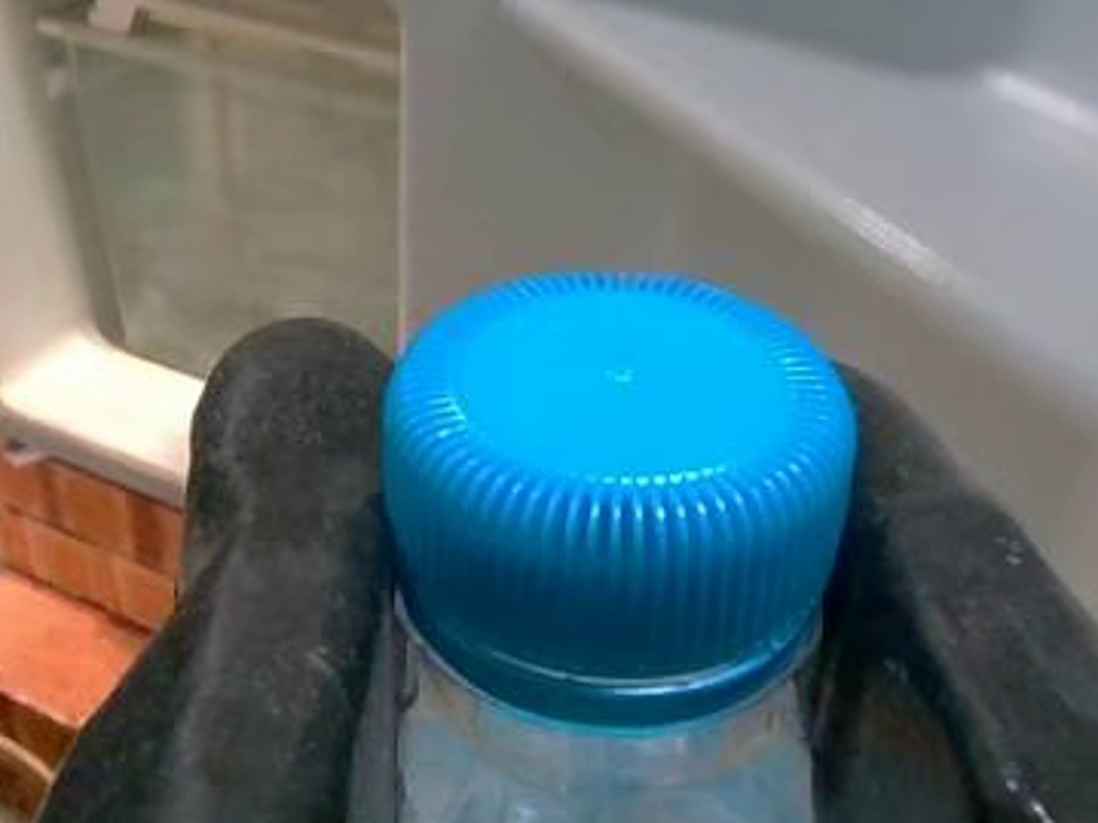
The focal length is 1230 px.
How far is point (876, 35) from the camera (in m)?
0.267
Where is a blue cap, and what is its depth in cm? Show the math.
Pixel: (616, 445)
Opposite edges: (386, 503), (848, 503)
Size in pixels = 848 - 386 = 462 px
True size: about 2.7 cm
Distance = focal length * true size / size in pixels = 1230 * 2.7 / 462 = 7.2 cm
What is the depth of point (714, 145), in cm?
23.7
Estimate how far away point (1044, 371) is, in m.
0.174
